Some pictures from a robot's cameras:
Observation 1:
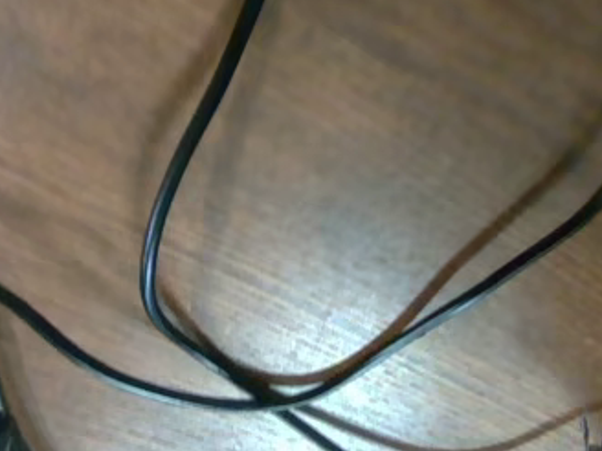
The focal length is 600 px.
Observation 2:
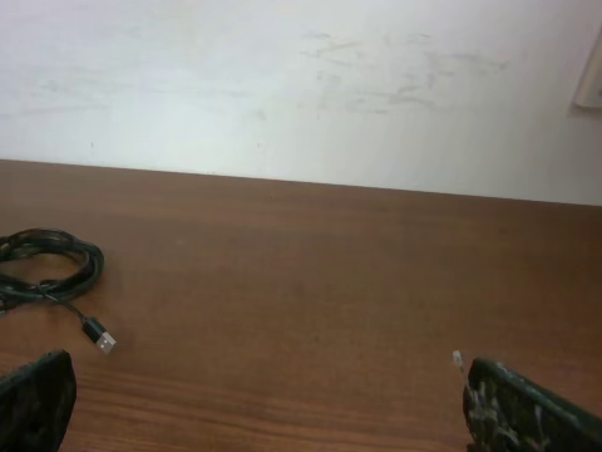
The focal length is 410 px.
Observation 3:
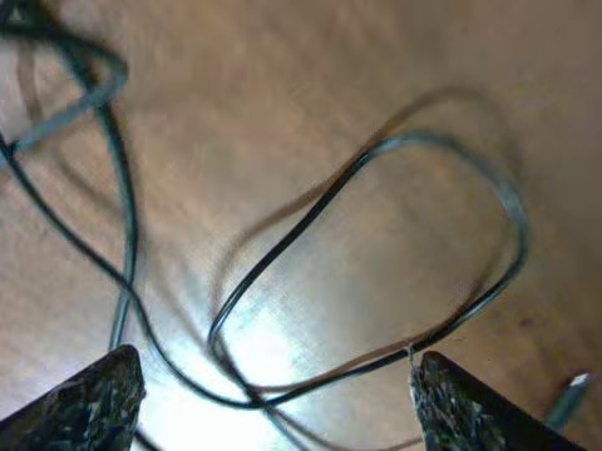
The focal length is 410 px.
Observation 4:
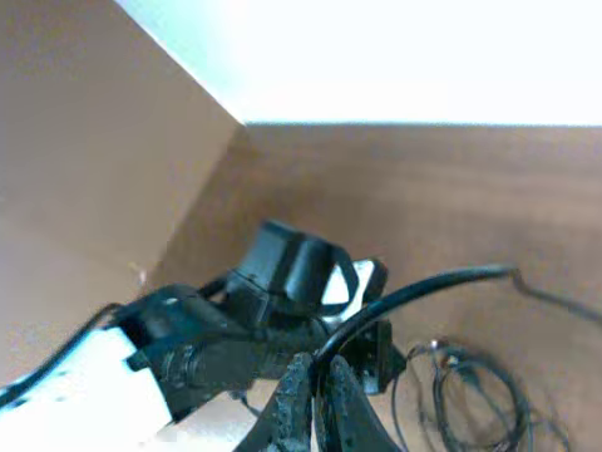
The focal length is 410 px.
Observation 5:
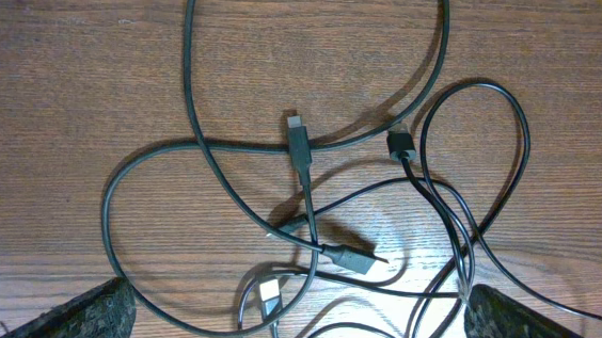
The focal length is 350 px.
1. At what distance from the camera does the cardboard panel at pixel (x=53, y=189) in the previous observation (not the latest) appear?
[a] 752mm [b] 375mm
a
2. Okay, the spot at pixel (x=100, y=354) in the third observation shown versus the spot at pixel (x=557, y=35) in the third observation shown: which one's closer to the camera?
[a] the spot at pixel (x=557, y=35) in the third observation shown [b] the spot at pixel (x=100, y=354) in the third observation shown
a
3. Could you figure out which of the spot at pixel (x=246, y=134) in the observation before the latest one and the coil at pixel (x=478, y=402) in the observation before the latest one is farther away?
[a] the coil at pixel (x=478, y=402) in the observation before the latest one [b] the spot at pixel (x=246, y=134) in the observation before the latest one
b
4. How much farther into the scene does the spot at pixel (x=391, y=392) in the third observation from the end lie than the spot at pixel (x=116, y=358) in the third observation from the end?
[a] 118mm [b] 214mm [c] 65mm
a
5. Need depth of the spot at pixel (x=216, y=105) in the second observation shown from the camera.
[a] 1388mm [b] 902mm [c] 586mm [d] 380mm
c
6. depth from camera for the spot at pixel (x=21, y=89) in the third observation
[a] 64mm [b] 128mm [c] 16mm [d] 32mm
b
